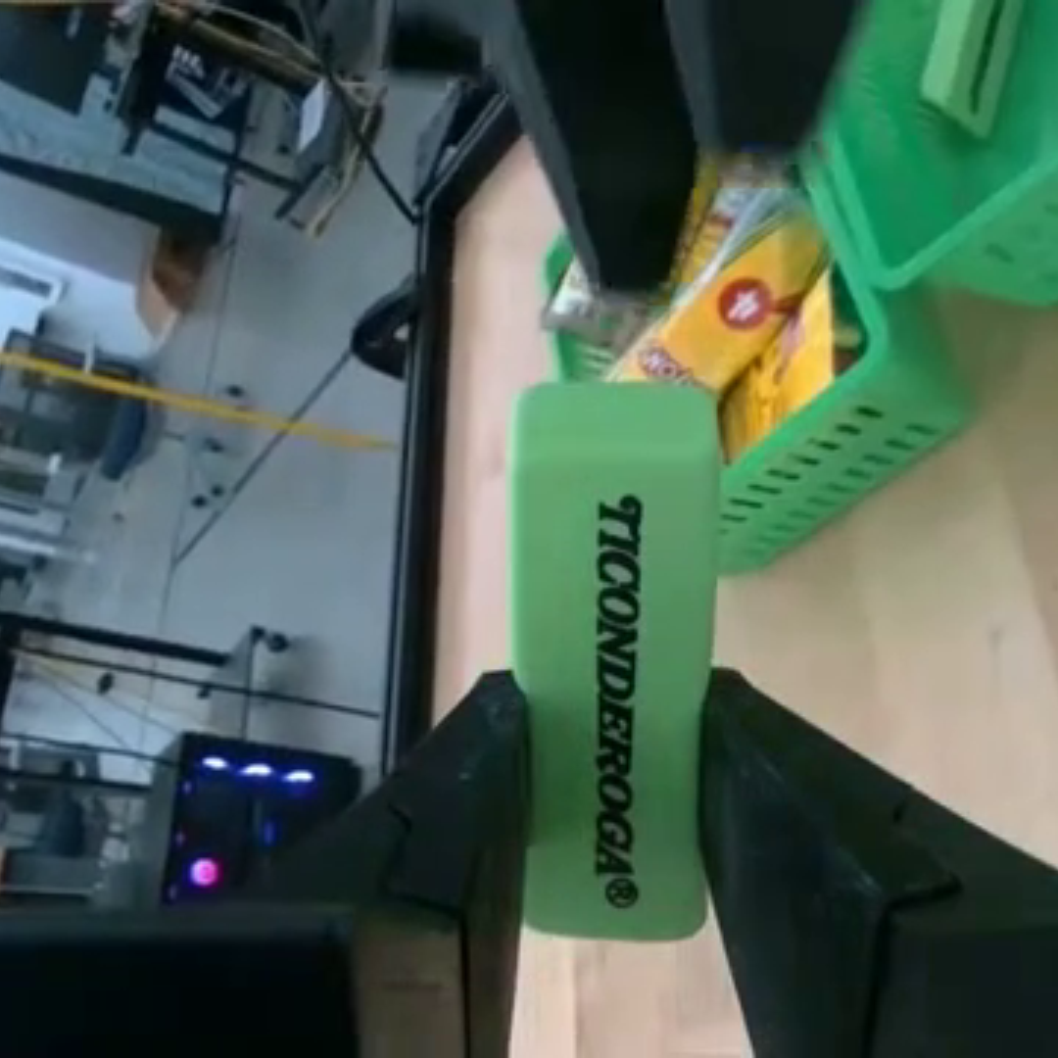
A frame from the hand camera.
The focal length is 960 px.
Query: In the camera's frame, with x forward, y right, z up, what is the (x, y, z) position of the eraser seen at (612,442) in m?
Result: [0.096, 0.010, 0.010]
